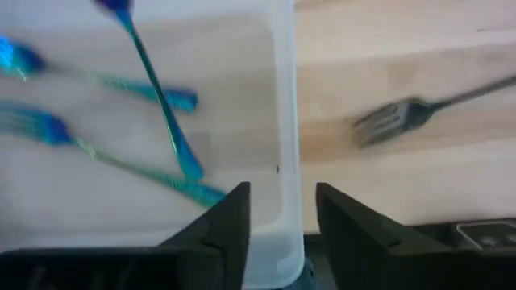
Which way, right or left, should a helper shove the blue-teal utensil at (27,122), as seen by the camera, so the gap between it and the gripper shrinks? Right
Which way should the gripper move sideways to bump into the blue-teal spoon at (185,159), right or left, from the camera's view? Left
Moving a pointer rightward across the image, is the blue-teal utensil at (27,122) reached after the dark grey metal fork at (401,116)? No
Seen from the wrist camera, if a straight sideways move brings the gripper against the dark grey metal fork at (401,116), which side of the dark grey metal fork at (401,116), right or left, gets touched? Left
